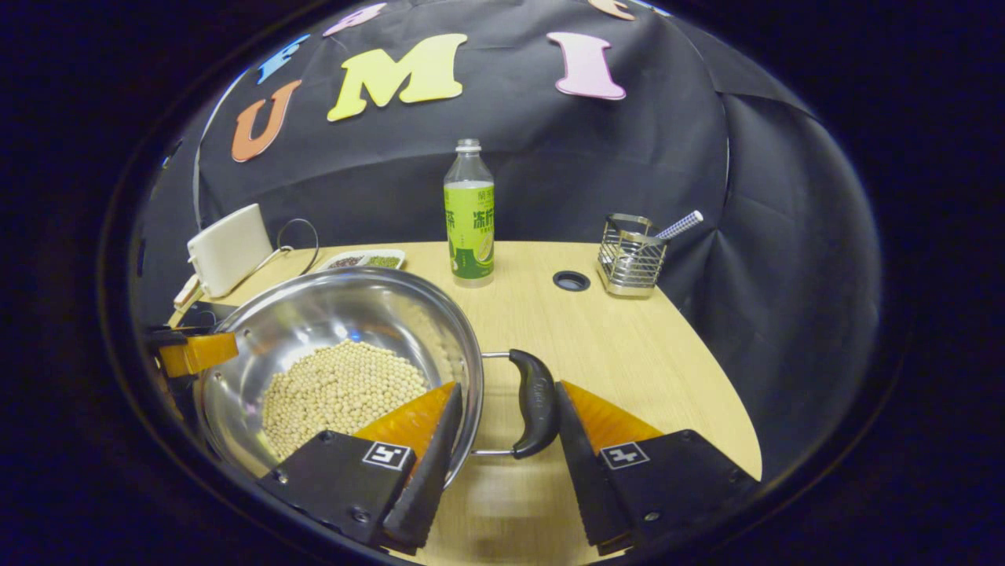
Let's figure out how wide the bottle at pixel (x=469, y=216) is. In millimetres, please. 61
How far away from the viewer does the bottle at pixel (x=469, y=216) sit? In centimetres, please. 28.7
